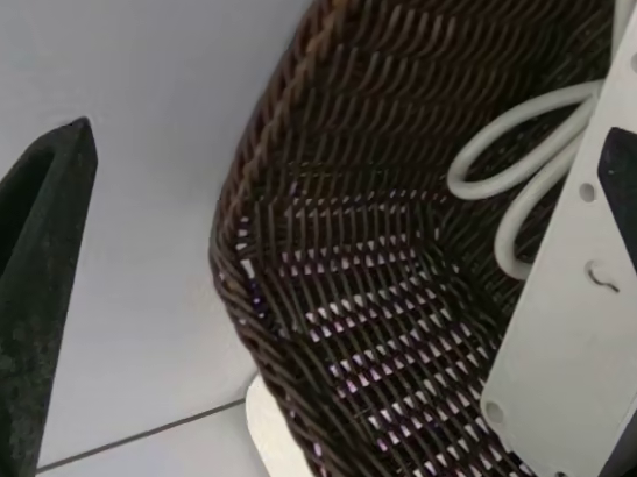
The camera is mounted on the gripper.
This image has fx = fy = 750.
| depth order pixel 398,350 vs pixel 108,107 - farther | pixel 398,350 |
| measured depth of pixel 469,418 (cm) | 29.4 |
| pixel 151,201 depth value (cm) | 30.2 |
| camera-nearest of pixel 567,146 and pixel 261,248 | pixel 567,146 |
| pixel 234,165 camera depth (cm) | 28.1 |
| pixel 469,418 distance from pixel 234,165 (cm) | 13.1 |
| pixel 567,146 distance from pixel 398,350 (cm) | 11.0 |
